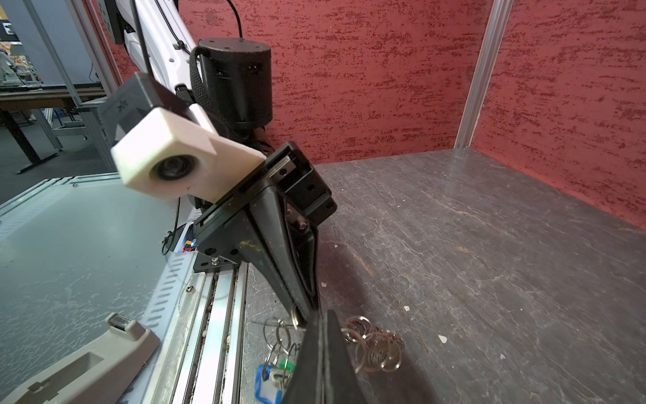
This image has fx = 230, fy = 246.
- Please tell me the depth of the spot at (161, 192) as seen from the camera.
A: 6 cm
B: 11 cm
- B: 11 cm
- How far away from the viewer does the blue tag at (267, 383) sit?
A: 15 cm
B: 24 cm
- B: 24 cm
- Would you say the spot at (587, 108) or the spot at (294, 238) is farther from the camera?
A: the spot at (587, 108)
B: the spot at (294, 238)
- A: the spot at (587, 108)
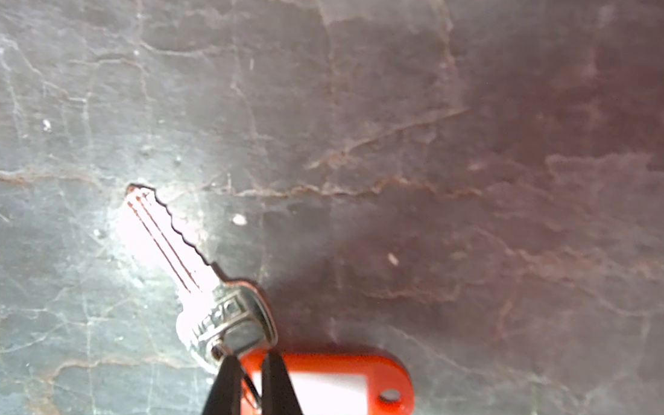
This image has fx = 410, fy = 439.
- Please tell me the depth of the spot at (9, 280) as seen from the camera.
A: 19 cm
B: 66 cm
C: 36 cm
D: 10 cm
- D: 10 cm
- How far away from the viewer does the red-tagged key at (218, 316) sit?
A: 11 cm
B: 21 cm
C: 39 cm
D: 74 cm
- A: 11 cm
- Would you say the spot at (88, 42) or the spot at (519, 414) is farther from the camera?
A: the spot at (88, 42)
B: the spot at (519, 414)
- B: the spot at (519, 414)
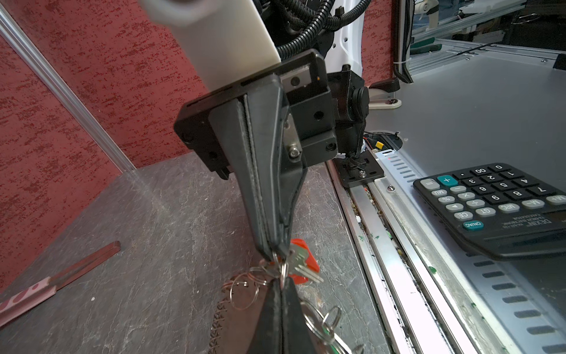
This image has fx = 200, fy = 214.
- Please tell me the depth of the spot at (147, 311) as seen from the camera.
A: 13 cm
B: 28 cm
C: 6 cm
- B: 28 cm
- How far away from the viewer does the spot at (495, 285) sit?
A: 7 cm
B: 19 cm
C: 5 cm
D: 12 cm
- B: 19 cm
- Would you say the spot at (515, 82) or the spot at (368, 333) is farther from the camera?
A: the spot at (368, 333)
B: the spot at (515, 82)
- B: the spot at (515, 82)
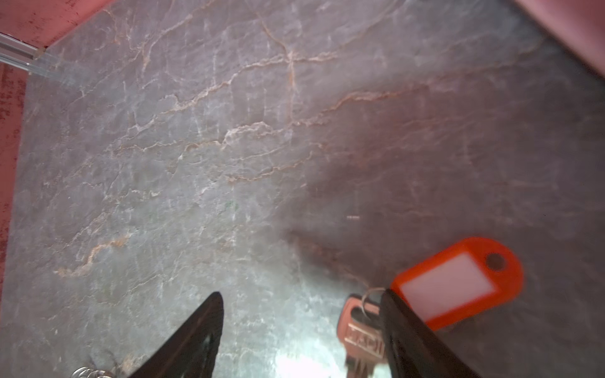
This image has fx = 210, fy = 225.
- Please tell me the depth of the spot at (529, 260) as seen from the camera.
A: 6 cm
B: 11 cm
C: 16 cm
D: 8 cm
- D: 8 cm
- How far away from the viewer does the red key at (458, 283) sit?
A: 24 cm
B: 14 cm
C: 9 cm
D: 39 cm
- C: 9 cm
- Would you say the spot at (218, 357) or the spot at (508, 362) is farther from the camera?
A: the spot at (508, 362)
B: the spot at (218, 357)
- B: the spot at (218, 357)
